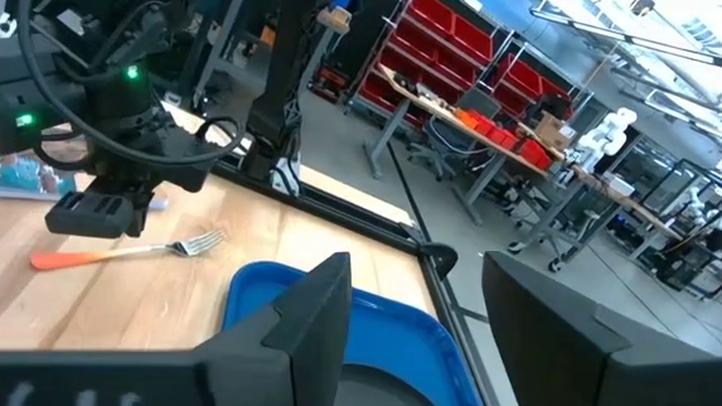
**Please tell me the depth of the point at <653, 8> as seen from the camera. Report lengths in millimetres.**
The depth is 4162 millimetres.

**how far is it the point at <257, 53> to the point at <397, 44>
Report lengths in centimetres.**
My estimate is 144.1 centimetres.

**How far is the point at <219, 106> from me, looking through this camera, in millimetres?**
2730 millimetres from the camera.

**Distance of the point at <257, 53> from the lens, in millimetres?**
3002 millimetres.

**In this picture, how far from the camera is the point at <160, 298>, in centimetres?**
43.5 centimetres or so.

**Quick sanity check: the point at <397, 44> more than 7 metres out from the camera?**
Nope.

